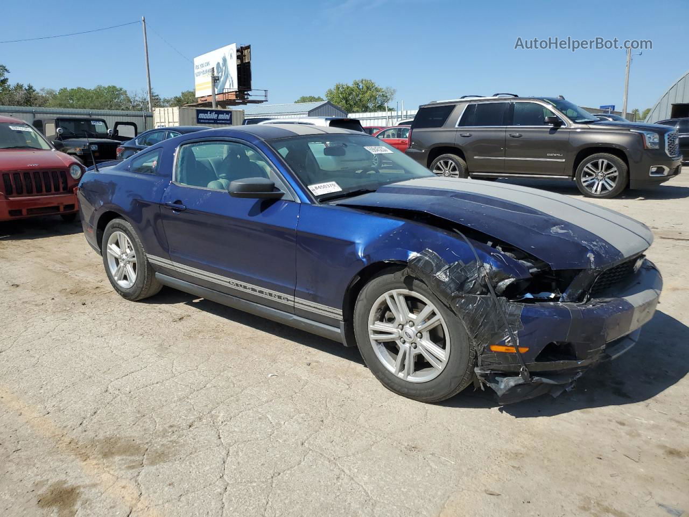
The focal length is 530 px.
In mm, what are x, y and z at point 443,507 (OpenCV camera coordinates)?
(423, 1057, 2248)

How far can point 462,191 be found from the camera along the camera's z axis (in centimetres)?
357

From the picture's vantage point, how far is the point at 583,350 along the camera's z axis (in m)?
2.70

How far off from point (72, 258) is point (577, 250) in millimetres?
6036

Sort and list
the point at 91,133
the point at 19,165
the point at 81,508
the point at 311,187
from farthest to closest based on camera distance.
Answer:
the point at 91,133 → the point at 19,165 → the point at 311,187 → the point at 81,508

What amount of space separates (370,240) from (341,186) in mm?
768

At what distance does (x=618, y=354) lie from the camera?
114 inches

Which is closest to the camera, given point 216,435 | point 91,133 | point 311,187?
point 216,435

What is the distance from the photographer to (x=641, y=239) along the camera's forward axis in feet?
10.8

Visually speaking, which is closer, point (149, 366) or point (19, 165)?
point (149, 366)

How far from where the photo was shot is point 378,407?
3.04m

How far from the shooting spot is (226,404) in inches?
122

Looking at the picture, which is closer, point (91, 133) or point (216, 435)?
point (216, 435)

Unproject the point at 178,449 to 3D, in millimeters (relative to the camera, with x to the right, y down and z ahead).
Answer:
(-837, 962, 2664)

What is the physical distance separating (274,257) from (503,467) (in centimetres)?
191

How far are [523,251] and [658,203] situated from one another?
837 centimetres

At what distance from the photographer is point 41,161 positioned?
7926 mm

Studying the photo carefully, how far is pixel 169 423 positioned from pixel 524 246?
214cm

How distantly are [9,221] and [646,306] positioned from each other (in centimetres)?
951

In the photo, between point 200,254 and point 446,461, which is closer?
point 446,461

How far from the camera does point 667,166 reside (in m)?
9.51

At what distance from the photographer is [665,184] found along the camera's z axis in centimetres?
1239

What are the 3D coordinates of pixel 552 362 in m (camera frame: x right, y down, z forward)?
(1.05, 0.53, 2.68)
